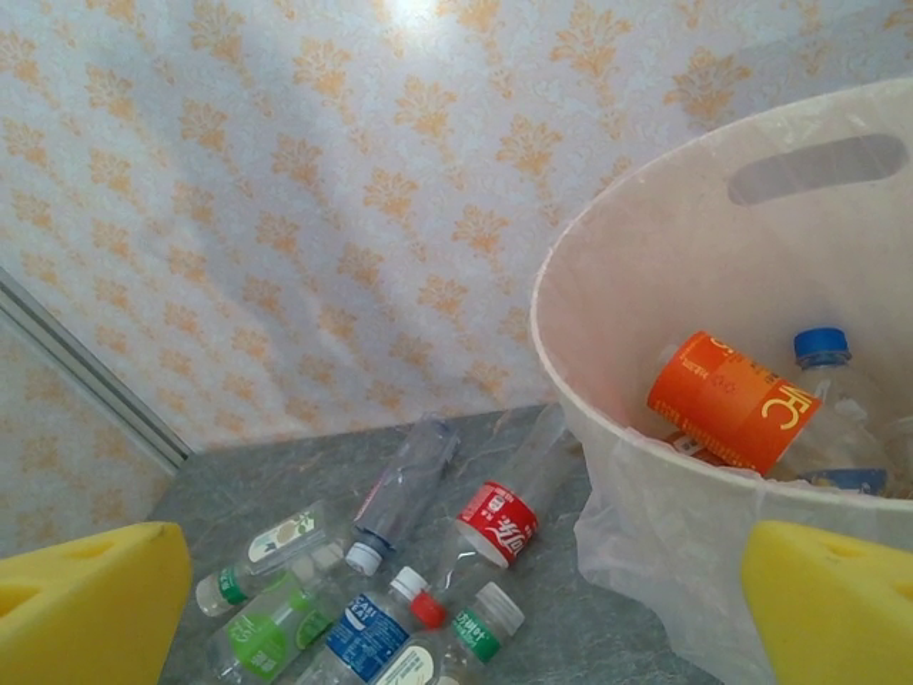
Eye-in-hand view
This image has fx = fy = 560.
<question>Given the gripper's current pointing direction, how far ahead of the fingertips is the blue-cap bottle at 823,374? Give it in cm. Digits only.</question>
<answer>24.6</answer>
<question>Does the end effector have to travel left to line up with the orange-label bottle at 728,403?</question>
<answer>no</answer>
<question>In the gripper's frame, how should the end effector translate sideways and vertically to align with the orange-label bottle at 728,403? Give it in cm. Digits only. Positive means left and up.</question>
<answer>-14.7, -9.5</answer>
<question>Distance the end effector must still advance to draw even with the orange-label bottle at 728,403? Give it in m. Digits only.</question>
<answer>0.193</answer>
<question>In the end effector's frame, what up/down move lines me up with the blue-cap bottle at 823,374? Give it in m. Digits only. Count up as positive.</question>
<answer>-0.107</answer>
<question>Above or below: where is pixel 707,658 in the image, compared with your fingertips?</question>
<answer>below</answer>
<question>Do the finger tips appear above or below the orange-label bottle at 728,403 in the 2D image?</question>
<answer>below</answer>
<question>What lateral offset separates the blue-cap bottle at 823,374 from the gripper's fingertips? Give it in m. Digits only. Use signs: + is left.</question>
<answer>-0.236</answer>
